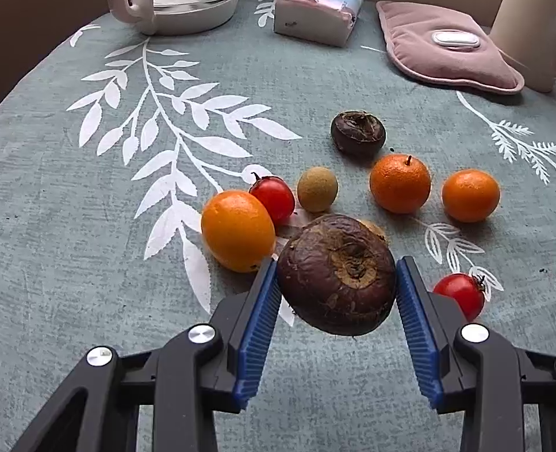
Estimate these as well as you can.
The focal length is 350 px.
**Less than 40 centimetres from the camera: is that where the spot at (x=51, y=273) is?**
yes

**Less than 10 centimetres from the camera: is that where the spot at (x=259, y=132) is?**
no

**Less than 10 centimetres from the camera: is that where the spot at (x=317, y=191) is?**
no

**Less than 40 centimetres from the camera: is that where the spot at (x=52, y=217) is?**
yes

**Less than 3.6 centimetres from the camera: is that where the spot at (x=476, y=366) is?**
no

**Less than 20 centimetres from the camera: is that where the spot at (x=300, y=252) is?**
yes

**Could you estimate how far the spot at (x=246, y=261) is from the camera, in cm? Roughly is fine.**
approximately 18 centimetres

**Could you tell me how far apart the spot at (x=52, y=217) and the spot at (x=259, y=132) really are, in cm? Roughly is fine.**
approximately 17 centimetres

